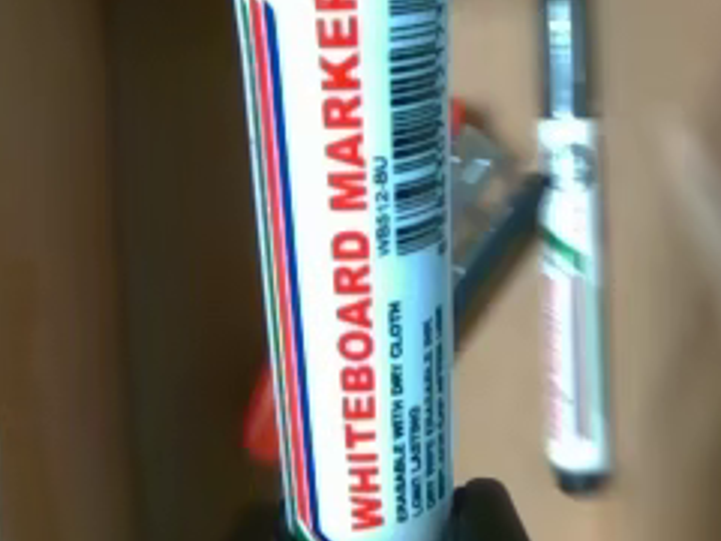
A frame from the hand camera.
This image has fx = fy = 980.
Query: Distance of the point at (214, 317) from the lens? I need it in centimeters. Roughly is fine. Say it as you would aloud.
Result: Twenty-seven centimetres.
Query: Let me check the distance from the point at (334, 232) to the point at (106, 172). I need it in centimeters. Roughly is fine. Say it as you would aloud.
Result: Twenty centimetres.
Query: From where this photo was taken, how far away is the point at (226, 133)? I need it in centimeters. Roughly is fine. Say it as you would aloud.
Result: Twenty-six centimetres.
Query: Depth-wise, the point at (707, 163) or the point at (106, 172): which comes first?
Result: The point at (707, 163).
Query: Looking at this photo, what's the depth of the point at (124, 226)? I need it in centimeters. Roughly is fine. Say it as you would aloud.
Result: Twenty-seven centimetres.
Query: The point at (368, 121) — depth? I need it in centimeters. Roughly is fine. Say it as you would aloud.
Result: Seven centimetres.
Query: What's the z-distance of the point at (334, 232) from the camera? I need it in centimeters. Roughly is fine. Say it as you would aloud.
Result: Seven centimetres.
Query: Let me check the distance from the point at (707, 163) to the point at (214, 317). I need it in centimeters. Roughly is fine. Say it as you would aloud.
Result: Fourteen centimetres.
